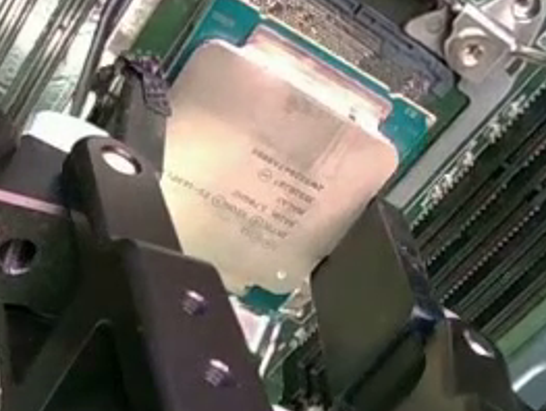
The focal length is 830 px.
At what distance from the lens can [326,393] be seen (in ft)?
0.69

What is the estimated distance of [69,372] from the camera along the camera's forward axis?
9.1 centimetres

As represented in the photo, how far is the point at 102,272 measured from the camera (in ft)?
0.30

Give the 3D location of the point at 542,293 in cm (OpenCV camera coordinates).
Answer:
(6.5, 2.2, 20.6)

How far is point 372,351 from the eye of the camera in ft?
0.45

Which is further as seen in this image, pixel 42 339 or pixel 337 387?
pixel 337 387

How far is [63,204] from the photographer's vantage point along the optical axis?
0.11 metres

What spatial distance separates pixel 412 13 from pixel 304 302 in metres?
0.07

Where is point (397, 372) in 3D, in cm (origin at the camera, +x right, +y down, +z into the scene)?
(1.9, 2.6, 13.0)

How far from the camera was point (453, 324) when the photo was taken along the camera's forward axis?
12.9 cm

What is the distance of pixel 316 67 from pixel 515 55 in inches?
1.77

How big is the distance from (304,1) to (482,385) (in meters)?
0.09

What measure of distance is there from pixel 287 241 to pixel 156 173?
43 mm

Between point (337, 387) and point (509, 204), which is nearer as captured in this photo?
point (337, 387)

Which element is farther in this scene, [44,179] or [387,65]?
[387,65]

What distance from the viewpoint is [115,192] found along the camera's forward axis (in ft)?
0.34

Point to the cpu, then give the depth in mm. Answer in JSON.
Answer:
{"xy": [279, 156], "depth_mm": 150}

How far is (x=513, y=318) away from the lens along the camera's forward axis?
209 mm
